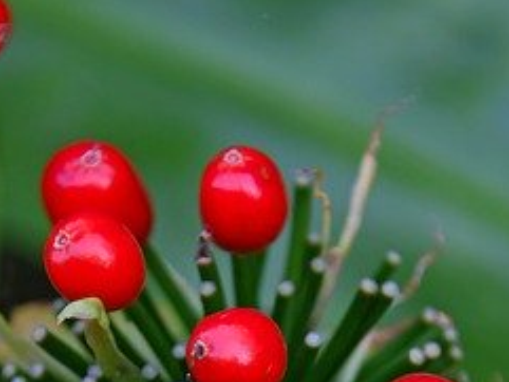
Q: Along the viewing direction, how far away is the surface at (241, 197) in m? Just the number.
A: 0.237
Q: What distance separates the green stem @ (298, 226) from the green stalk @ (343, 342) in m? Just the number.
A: 0.012
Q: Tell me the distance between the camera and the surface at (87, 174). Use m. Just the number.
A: 0.241
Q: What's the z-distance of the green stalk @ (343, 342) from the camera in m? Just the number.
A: 0.249
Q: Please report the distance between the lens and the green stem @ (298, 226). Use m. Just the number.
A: 0.252
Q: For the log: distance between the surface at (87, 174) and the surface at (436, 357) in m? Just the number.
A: 0.037
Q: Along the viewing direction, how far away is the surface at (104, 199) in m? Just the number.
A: 0.241
